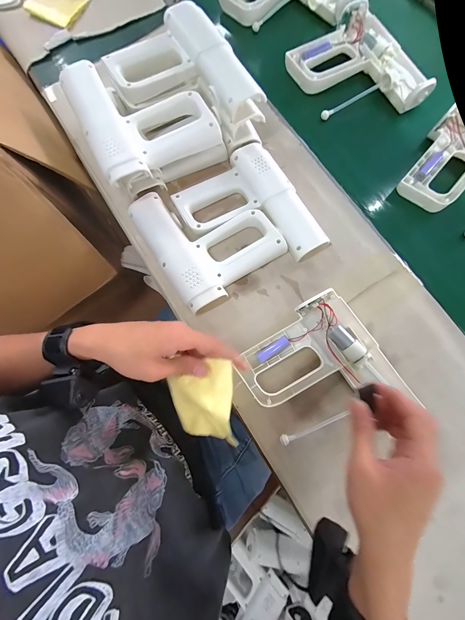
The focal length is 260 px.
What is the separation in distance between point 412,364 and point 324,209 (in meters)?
0.271

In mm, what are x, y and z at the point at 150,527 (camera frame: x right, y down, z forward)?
(-89, 241, 303)

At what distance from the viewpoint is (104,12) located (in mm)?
545

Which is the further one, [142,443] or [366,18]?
[366,18]

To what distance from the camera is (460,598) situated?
0.329m

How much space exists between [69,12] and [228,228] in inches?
23.37

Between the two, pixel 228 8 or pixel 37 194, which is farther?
pixel 228 8

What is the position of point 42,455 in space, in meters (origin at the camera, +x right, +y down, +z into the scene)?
(-0.176, 0.135, 0.257)

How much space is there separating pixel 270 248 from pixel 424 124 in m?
0.382

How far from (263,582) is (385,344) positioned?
0.690 metres

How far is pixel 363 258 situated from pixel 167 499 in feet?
1.460

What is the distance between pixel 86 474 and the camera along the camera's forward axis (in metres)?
0.279

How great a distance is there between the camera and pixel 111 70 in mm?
406

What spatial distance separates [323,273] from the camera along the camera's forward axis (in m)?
0.409

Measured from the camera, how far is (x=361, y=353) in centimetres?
34.5

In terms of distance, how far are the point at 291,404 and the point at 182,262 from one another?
10.49 inches

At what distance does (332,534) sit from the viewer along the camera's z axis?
273mm

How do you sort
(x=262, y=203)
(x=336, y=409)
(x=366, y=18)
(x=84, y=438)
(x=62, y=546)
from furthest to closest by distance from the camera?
(x=366, y=18) → (x=262, y=203) → (x=336, y=409) → (x=84, y=438) → (x=62, y=546)

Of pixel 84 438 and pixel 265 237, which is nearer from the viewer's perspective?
pixel 84 438

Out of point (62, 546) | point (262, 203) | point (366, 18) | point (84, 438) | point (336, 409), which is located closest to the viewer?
point (62, 546)

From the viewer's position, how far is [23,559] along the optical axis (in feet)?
0.617

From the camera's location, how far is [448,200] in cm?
40.0

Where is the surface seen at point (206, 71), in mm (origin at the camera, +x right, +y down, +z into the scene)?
(-39, -379, 403)
